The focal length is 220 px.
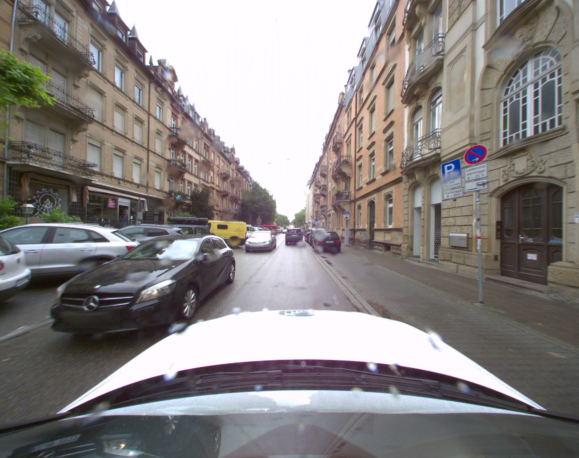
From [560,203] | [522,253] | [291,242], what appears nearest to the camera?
[560,203]

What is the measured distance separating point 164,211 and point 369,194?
70.5ft

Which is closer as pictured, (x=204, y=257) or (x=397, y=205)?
(x=204, y=257)

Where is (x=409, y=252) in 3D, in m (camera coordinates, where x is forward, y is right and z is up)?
(10.49, 5.61, -1.17)

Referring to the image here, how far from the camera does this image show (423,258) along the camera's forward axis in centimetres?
931

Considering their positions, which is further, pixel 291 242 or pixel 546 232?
pixel 291 242

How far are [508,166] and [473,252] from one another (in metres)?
2.51

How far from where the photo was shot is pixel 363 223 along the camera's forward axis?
56.7ft

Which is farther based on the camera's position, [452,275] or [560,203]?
[452,275]

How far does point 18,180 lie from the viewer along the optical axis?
36.7 ft

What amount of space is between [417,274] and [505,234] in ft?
8.18

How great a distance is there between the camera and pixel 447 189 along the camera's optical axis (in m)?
5.25

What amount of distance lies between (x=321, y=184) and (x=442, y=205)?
99.4 ft

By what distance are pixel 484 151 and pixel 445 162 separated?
82cm

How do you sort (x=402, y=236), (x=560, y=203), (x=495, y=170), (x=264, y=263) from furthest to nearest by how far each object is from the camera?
(x=402, y=236) > (x=264, y=263) > (x=495, y=170) > (x=560, y=203)

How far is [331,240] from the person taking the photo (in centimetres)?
1427

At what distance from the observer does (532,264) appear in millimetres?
5403

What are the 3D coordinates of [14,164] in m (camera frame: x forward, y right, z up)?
(10.76, -13.85, 3.11)

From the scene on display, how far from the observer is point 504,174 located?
19.3ft

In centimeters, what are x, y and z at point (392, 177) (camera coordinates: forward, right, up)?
(1237, 567, 280)

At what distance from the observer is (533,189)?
5.42m

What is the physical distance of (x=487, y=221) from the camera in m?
6.40

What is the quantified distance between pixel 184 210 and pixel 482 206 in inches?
1105
